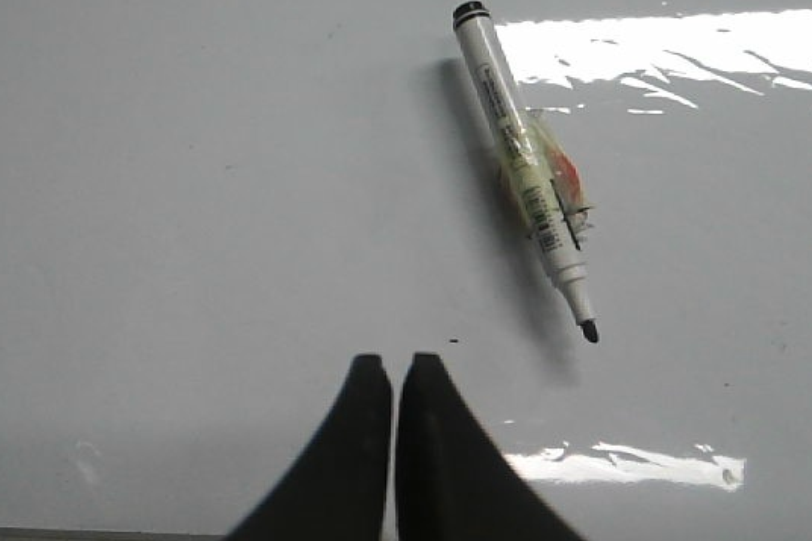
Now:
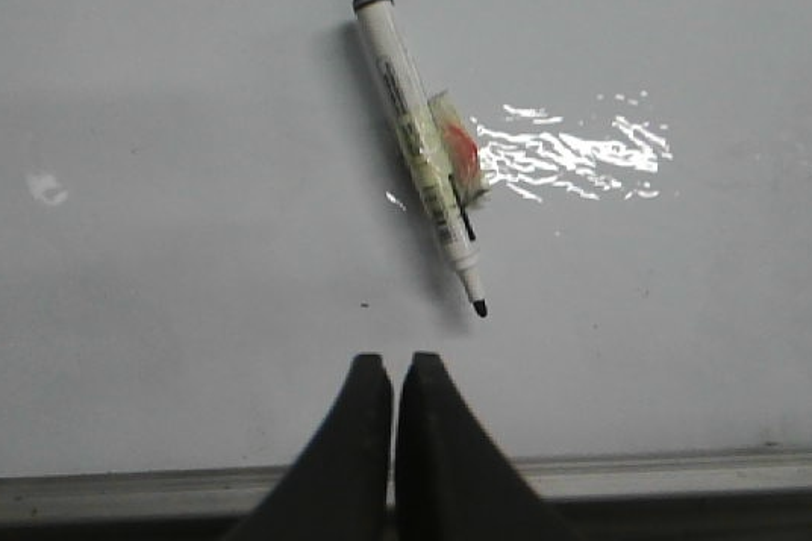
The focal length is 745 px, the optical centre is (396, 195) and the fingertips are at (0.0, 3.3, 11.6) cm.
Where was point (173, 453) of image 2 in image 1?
[215, 513]
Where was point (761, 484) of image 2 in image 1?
out of view
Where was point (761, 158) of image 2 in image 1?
out of view
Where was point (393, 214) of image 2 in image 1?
[487, 242]
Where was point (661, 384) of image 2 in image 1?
out of view
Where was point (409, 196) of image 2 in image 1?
[505, 222]
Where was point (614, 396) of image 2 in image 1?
[760, 476]
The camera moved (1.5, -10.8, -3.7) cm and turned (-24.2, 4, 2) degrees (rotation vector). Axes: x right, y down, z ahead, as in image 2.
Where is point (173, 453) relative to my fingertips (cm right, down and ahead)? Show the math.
In image 1: (215, 513)
Lens distortion: small
Without the rotation = (215, 513) rotated by (24.2, -4, -2) degrees = (181, 190)
Disparity in y = 190 - 453 = -263 px
Pixels from centre = 190 - 195 = -5 px
Depth = (focal length * move down - pixels from centre * move ahead) / disparity = (745 * (-10.8) - (-5) * (-3.7)) / (-263) = (-8046 - 18.5) / (-263) = -8064.5 / (-263) = 30.7 cm
Right of the camera ≈ -9.1 cm
Down from the camera ≈ 10.5 cm
From the fingertips = (right, down, depth) - fingertips = (-9.1, 10.5, 30.7) - (0.0, 3.3, 11.6) = (-9.1, 7.2, 19.1) cm
Between the fingers? no
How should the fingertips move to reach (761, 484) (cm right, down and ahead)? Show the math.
In image 1: out of view, so can't triangulate
Depth by eye ≈ 31.5 cm
Right of the camera ≈ 15.2 cm
Down from the camera ≈ 12.0 cm
From the fingertips = (right, down, depth) - fingertips = (15.2, 12.0, 31.5) - (0.0, 3.3, 11.6) = (15.2, 8.7, 19.9) cm
Between the fingers? no
